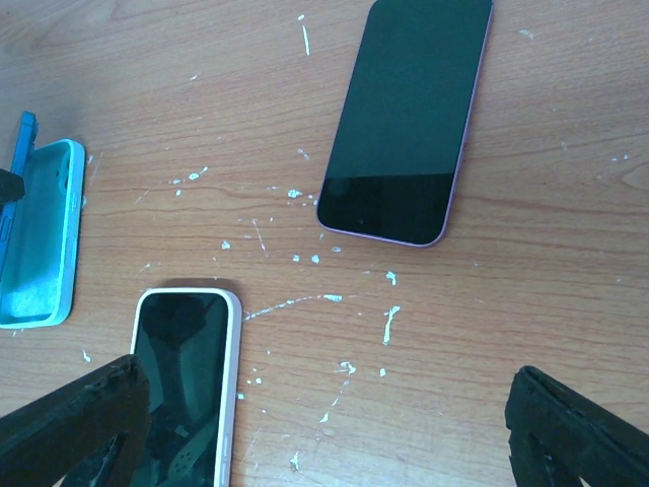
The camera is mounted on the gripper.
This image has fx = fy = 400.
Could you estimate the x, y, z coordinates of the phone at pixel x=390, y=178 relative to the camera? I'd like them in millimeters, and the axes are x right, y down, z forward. (35, -34, 211)
